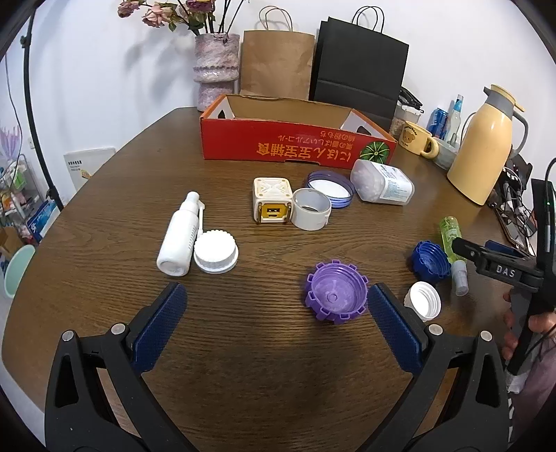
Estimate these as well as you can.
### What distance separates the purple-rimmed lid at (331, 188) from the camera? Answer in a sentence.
The purple-rimmed lid at (331, 188) appears at a camera distance of 29.4 cm.

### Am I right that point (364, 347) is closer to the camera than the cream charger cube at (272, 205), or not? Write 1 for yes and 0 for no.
1

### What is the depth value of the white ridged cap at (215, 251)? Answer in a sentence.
The camera sees the white ridged cap at (215, 251) at a depth of 17.6 cm.

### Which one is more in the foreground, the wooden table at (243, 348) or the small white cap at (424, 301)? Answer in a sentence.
Of the wooden table at (243, 348) and the small white cap at (424, 301), nearest the camera position is the wooden table.

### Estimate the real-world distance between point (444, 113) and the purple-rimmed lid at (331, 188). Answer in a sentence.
A straight line from point (444, 113) to the purple-rimmed lid at (331, 188) would be 70.0 cm long.

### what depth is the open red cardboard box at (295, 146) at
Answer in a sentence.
Relative to the camera, the open red cardboard box at (295, 146) sits at a depth of 31.6 cm.

